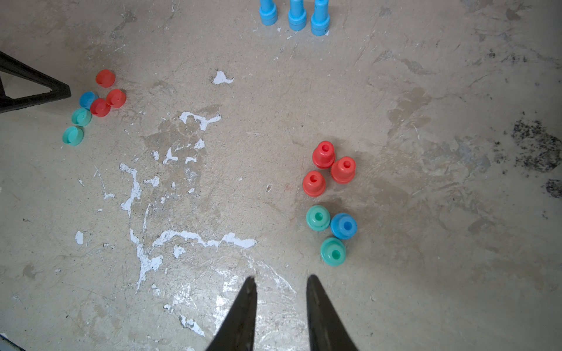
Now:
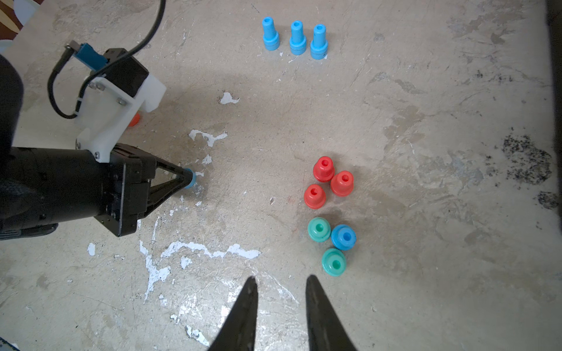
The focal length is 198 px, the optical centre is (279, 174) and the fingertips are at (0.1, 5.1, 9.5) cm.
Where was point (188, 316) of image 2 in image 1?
[183, 305]
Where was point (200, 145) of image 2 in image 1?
[192, 129]
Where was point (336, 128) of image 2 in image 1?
[337, 111]
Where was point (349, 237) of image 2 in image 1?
[350, 226]
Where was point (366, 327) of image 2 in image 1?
[365, 317]
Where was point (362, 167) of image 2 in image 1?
[364, 152]
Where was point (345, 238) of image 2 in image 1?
[346, 227]
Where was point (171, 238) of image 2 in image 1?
[162, 226]
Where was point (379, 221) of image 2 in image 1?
[380, 210]
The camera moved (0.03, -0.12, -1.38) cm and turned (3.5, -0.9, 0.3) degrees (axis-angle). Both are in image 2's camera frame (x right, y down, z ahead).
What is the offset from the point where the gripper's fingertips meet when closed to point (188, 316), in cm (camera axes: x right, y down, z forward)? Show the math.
Same point in image 1: (183, 305)
Lens distortion: small
With the camera's turn undone = (183, 305) rotated by (-3.5, 0.9, -0.3) degrees = (183, 323)
Parallax in y = 323 - 316 = 7 px, too small to triangulate
Depth: about 22.9 cm
Right of the camera: about -10.5 cm
Down from the camera: about 15.3 cm
From the fingertips = (right, down, depth) - fingertips = (-10.5, 15.3, 22.9) - (0.1, 5.1, 9.5) = (-10.6, 10.2, 13.4) cm
Would the fingertips close on that exact spot? no
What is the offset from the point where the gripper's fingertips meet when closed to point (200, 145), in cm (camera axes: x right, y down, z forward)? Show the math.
Same point in image 1: (192, 129)
Lens distortion: small
With the camera's turn undone = (192, 129) rotated by (-3.5, 0.9, -0.3) degrees = (196, 142)
Parallax in x = 196 - 200 = -4 px, too small to triangulate
Depth: about 29.3 cm
Right of the camera: about -11.7 cm
Down from the camera: about -4.1 cm
From the fingertips = (right, down, depth) - fingertips = (-11.7, -4.1, 29.3) - (0.1, 5.1, 9.5) = (-11.8, -9.2, 19.8) cm
Would the fingertips close on that exact spot? no
